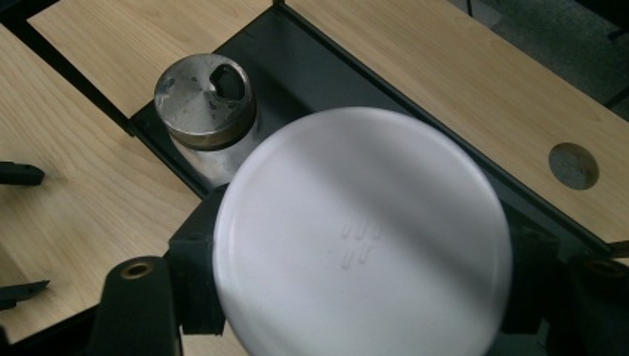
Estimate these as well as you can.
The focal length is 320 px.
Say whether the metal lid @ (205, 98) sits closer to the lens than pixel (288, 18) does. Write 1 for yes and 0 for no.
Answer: 1
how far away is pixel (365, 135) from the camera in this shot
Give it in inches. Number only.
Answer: 2.5
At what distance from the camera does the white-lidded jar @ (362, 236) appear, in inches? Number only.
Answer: 2.4
